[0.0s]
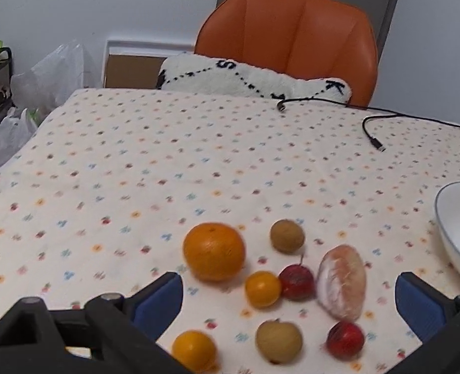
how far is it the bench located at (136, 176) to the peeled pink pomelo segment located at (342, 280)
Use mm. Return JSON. {"result_mm": 212}
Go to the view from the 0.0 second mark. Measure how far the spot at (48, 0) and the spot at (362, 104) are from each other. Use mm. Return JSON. {"result_mm": 1492}
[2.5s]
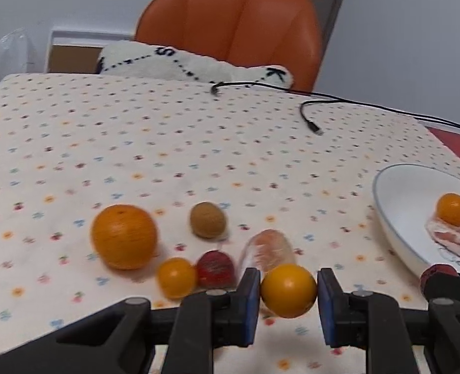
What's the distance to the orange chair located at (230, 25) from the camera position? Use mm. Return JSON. {"result_mm": 917}
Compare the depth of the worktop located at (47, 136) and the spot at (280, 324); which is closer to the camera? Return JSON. {"result": "spot at (280, 324)"}
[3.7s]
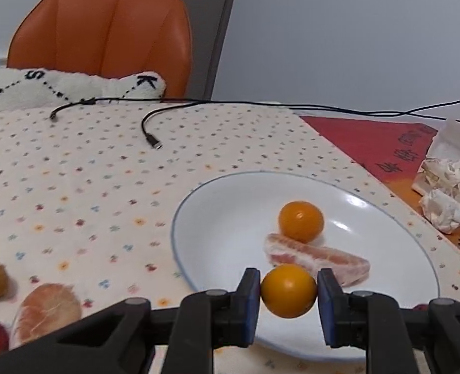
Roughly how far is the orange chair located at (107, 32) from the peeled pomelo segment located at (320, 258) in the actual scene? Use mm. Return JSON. {"result_mm": 825}
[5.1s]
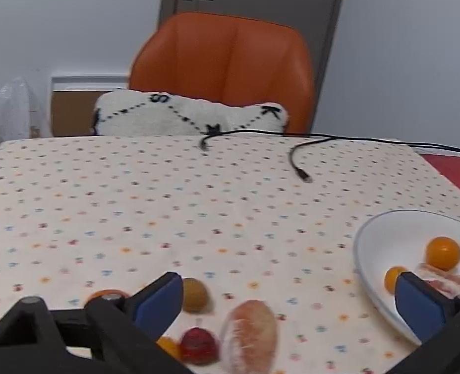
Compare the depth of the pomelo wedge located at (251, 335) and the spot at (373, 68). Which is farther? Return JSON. {"result": "spot at (373, 68)"}
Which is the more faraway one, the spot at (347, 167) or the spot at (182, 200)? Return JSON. {"result": "spot at (347, 167)"}
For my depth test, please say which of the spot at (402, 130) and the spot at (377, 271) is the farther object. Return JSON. {"result": "spot at (402, 130)"}
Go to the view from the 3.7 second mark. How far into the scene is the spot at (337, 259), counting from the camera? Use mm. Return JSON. {"result_mm": 272}
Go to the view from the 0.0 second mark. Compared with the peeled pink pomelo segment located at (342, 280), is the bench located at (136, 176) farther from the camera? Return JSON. {"result": true}
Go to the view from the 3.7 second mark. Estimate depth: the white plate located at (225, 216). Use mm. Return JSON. {"result_mm": 307}
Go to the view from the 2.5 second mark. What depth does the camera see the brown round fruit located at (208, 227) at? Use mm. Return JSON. {"result_mm": 259}
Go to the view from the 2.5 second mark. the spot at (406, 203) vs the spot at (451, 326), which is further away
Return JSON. {"result": "spot at (406, 203)"}
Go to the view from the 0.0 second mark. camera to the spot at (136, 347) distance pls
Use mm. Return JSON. {"result_mm": 75}
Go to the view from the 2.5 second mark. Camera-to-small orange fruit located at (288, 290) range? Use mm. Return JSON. {"result_mm": 135}
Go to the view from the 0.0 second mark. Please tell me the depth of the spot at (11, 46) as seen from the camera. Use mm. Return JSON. {"result_mm": 1516}
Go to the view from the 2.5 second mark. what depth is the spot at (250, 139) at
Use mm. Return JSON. {"result_mm": 415}
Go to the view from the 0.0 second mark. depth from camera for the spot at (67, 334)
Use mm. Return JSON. {"result_mm": 90}
